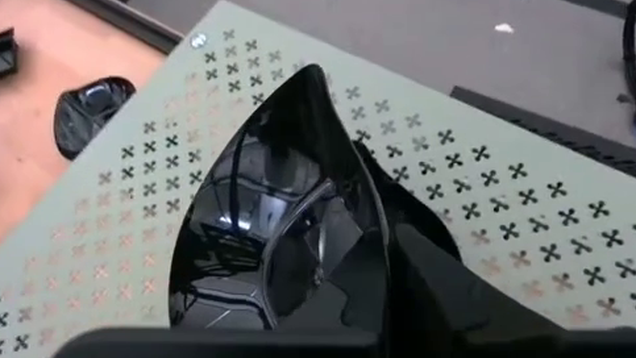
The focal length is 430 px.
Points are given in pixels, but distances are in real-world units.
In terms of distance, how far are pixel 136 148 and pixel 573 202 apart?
19.8 centimetres

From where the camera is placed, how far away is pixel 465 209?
0.167 meters

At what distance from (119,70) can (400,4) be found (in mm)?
1279

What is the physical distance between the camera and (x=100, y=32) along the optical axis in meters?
0.490

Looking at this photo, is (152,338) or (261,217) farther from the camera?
(261,217)

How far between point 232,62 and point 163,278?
112mm

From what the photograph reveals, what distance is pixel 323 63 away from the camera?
0.692 ft

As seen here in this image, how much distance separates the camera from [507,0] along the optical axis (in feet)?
4.662

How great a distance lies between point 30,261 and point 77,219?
2.7cm

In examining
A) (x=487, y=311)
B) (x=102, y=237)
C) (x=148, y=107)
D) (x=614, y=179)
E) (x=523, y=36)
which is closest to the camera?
(x=487, y=311)

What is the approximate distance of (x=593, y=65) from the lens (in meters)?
1.254

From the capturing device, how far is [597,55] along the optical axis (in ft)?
4.146

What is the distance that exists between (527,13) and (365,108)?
146.5 cm

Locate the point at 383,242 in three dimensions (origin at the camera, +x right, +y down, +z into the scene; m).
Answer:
(0.015, 0.014, 0.094)

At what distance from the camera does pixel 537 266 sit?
0.153 meters

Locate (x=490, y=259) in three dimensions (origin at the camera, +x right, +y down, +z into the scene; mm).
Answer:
(65, 30, 158)

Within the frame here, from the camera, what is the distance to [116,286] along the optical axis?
0.616 feet

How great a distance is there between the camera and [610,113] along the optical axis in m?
1.183

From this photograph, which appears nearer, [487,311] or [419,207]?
[487,311]

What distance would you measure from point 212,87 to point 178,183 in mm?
53

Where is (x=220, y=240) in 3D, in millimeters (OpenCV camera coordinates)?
(-33, 21, 148)

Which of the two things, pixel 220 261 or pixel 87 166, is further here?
pixel 87 166

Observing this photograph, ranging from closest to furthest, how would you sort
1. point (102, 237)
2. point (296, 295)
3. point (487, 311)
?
point (487, 311), point (296, 295), point (102, 237)
